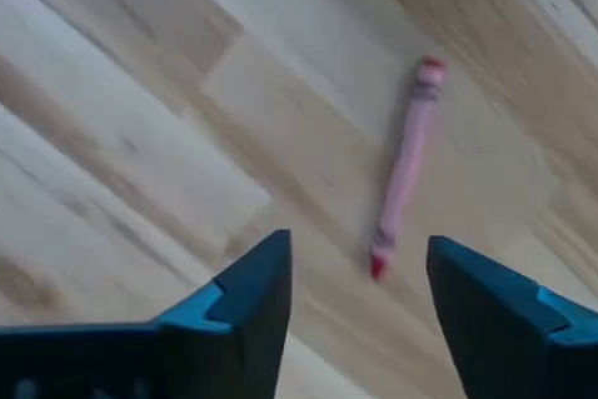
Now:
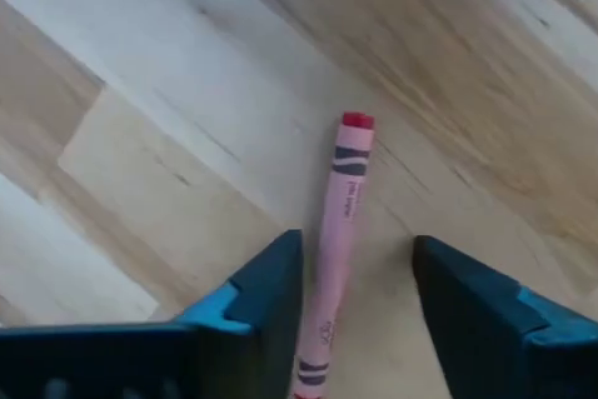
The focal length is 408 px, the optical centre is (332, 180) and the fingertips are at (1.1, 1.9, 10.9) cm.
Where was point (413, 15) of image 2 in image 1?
out of view
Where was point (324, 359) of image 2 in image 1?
[394, 228]
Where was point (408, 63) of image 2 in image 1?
[464, 25]
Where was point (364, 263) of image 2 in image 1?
[428, 163]
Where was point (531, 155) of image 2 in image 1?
[541, 95]
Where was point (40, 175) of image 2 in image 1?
[184, 97]
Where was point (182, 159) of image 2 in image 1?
[297, 87]
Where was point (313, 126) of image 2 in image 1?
[396, 68]
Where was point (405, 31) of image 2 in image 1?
[465, 5]
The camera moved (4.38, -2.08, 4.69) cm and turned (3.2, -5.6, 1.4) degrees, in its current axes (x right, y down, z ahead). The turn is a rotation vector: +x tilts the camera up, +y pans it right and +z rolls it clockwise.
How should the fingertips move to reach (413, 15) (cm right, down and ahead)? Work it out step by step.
In image 1: out of view, so can't triangulate
Depth by eye ≈ 9.9 cm
Right of the camera = (x − centre x) × depth / focal length = (413 − 332) × 9.9 / 408 = 2.0 cm
Down from the camera = (y − centre y) × depth / focal length = (15 − 180) × 9.9 / 408 = -4.0 cm
Offset = (right, down, depth) − fingertips = (2.0, -4.0, 9.9) − (1.1, 1.9, 10.9) = (0.9, -5.9, -1.0) cm
Between the fingers? no
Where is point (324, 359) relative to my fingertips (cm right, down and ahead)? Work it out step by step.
In image 1: (394, 228)
Lens distortion: small
Corrected for the turn = (394, 228) rotated by (-3.2, 5.6, -1.4) degrees = (438, 250)
Shift in x = 438 − 324 = 114 px
Pixels from centre = 438 − 332 = 106 px
Depth = (focal length × move right − pixels from centre × move ahead) / shift = (408 × 4.38 − 106 × 4.69) / 114 = (1787.04 − 497.14) / 114 = 1289.9 / 114 = 11.3 cm
Right of the camera = (x − centre x) × depth / focal length = (324 − 332) × 11.3 / 408 = -0.2 cm
Down from the camera = (y − centre y) × depth / focal length = (359 − 180) × 11.3 / 408 = 5.0 cm
Offset = (right, down, depth) − fingertips = (-0.2, 5.0, 11.3) − (1.1, 1.9, 10.9) = (-1.3, 3.1, 0.4) cm
Between the fingers? no
